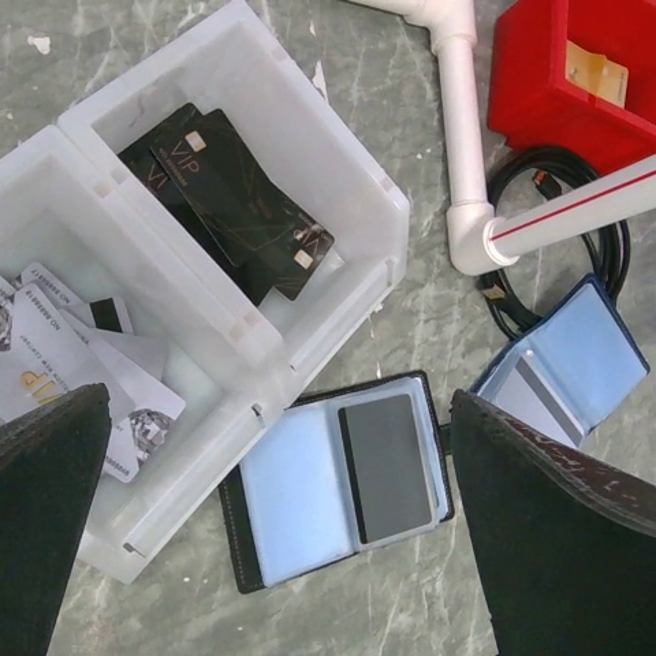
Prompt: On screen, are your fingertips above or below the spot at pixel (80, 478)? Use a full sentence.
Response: The fingertips appear above the spot at pixel (80, 478) in the camera image.

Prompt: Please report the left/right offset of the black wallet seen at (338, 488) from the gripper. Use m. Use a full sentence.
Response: The lateral offset of the black wallet seen at (338, 488) from the gripper fingertips is 0.028 meters right.

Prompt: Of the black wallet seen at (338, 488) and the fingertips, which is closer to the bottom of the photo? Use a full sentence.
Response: The black wallet seen at (338, 488) is closer to the bottom edge than the fingertips.

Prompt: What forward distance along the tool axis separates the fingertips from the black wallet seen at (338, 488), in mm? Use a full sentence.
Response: Only counting the approach direction, the black wallet seen at (338, 488) is forward of the fingertip plane by 75 millimeters.

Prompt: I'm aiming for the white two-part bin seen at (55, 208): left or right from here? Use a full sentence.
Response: To line up with the white two-part bin seen at (55, 208), the gripper must shift left.

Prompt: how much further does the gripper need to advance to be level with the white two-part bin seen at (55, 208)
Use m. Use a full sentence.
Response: The gripper's remaining advance to be level with the white two-part bin seen at (55, 208) is 0.160 meters.

